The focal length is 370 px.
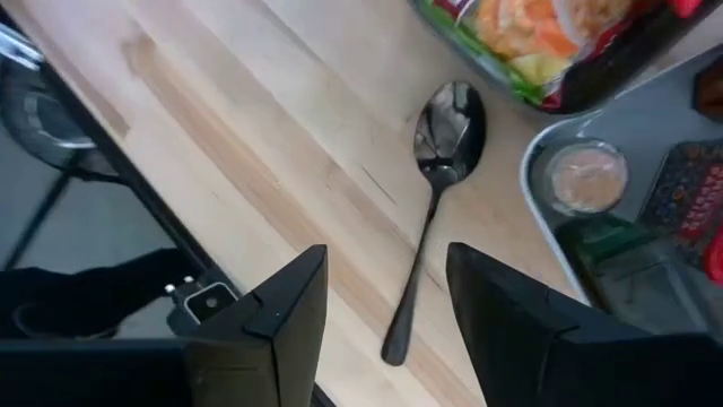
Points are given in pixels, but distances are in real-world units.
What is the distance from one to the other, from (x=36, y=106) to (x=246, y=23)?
93.9 cm

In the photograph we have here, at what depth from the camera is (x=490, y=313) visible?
0.08 metres

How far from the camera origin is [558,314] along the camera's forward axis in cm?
6.4

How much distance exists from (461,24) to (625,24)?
0.07 metres

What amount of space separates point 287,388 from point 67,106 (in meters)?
0.42

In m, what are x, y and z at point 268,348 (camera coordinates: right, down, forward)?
(-0.014, 0.023, 0.057)

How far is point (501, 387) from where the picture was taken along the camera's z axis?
0.08 meters

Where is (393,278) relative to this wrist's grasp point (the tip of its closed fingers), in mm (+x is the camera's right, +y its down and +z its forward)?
(15, 39, 161)

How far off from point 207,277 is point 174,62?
18.6 centimetres

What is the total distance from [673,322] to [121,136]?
1.353 ft

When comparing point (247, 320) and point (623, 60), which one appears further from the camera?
point (623, 60)

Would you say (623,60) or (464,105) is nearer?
(623,60)

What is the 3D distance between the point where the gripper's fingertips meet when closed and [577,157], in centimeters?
11.8

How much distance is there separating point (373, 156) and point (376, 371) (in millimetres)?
164

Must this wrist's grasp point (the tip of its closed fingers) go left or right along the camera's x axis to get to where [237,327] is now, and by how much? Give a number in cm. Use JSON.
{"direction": "left", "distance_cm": 3.1}

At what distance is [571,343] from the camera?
55mm

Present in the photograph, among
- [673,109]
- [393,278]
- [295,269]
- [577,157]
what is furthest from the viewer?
[393,278]

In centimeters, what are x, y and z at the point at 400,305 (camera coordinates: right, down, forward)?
(3.1, 7.8, 27.0)

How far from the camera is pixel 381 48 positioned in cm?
25.5

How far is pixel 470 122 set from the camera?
0.715 feet

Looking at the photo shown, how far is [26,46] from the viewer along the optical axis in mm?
353

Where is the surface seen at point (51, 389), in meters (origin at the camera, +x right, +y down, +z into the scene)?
(-0.030, 0.018, 0.035)

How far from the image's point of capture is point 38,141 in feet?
3.00

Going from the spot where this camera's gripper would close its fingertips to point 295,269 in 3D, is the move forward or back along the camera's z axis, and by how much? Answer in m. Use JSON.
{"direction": "back", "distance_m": 0.022}

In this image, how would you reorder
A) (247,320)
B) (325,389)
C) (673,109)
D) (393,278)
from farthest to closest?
(325,389) → (393,278) → (673,109) → (247,320)

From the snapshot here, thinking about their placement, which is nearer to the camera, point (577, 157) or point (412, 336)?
point (577, 157)

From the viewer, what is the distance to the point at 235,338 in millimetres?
58
